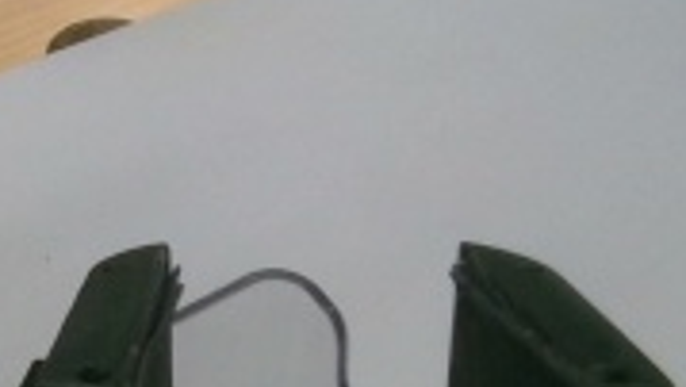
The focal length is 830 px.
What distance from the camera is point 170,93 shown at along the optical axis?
304mm

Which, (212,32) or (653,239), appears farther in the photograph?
(212,32)

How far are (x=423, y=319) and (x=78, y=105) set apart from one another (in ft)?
0.469

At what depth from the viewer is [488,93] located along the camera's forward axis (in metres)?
0.331

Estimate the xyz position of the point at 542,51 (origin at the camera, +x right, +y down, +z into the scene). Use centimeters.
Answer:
(7.8, -5.6, 35.6)

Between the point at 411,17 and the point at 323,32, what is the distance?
4.1cm

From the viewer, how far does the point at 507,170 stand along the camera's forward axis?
0.992ft

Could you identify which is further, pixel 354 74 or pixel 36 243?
pixel 354 74

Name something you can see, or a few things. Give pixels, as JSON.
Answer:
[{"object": "clear plastic holder", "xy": [297, 308]}]

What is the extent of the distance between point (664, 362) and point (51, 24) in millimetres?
274

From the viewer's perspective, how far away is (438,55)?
1.132 ft

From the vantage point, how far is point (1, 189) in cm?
25.8

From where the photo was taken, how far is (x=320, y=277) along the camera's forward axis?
0.834ft

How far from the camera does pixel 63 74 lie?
0.302 meters

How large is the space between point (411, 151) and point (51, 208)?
0.414 ft

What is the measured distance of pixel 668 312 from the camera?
10.51 inches

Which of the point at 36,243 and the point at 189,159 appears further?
the point at 189,159

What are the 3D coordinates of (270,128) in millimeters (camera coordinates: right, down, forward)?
(-27, -23, 299)
